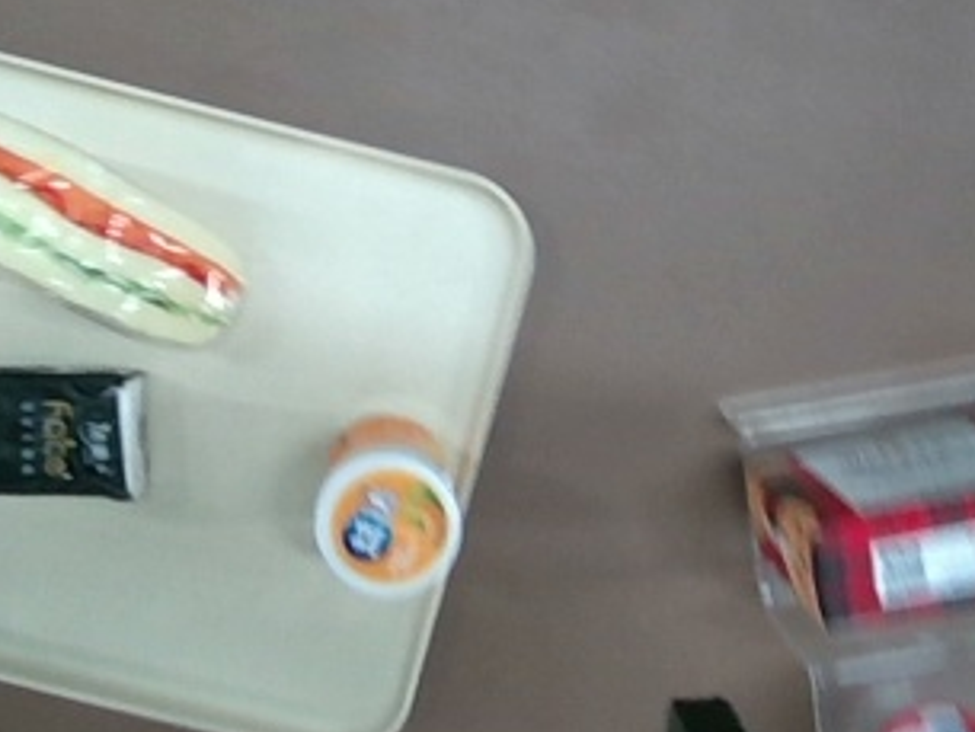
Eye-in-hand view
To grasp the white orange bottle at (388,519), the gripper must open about 52 mm.
